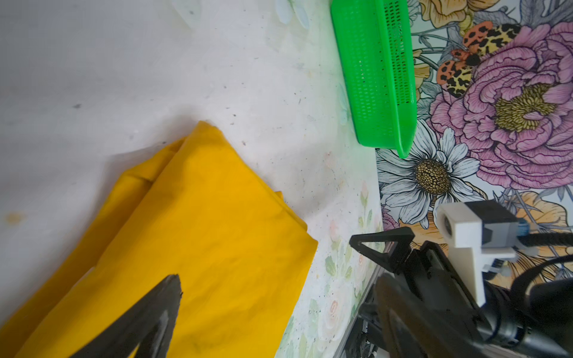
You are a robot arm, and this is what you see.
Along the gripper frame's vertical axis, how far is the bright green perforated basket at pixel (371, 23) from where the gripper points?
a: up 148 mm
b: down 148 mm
a: up 148 mm
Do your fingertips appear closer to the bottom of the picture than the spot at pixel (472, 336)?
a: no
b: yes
a: no
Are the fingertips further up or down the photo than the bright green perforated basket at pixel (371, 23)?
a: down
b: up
a: down
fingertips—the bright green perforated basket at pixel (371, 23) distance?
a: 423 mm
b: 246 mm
a: 423 mm
